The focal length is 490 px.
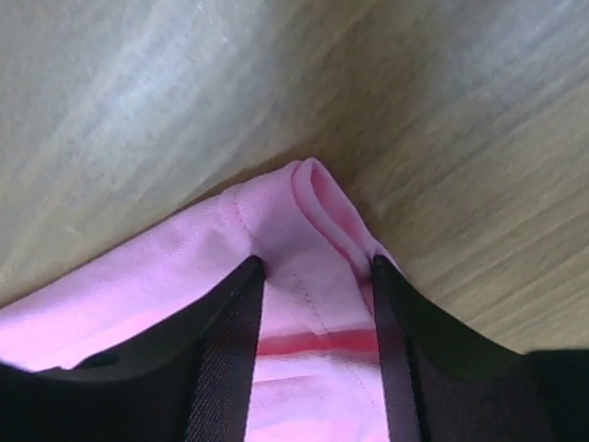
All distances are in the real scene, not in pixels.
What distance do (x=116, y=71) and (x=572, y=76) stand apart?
112 mm

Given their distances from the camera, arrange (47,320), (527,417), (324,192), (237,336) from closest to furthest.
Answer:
(527,417)
(237,336)
(324,192)
(47,320)

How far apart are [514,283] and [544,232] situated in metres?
0.021

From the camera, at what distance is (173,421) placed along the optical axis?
70 mm

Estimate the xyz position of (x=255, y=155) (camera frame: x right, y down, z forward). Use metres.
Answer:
(-0.010, -0.018, 0.133)

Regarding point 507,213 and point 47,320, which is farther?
point 47,320

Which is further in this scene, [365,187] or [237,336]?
[365,187]

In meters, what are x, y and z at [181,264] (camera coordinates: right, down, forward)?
(-0.034, 0.013, 0.150)

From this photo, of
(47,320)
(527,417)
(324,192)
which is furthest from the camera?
(47,320)

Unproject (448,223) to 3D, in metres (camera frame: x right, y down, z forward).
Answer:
(0.045, 0.001, 0.139)

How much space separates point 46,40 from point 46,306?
90 mm

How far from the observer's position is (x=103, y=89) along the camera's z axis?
128 mm

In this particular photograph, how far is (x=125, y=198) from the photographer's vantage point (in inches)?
5.80

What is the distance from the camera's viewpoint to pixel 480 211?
0.442 ft

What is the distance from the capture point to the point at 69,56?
12.4 cm

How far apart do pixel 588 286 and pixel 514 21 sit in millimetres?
88

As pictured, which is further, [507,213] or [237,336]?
[507,213]

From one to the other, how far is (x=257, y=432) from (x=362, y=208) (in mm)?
107

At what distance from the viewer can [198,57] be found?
0.120 metres

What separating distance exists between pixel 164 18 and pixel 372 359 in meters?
0.116

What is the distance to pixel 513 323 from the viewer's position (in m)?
0.158

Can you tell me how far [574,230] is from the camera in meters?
0.135

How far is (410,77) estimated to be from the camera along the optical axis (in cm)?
11.6
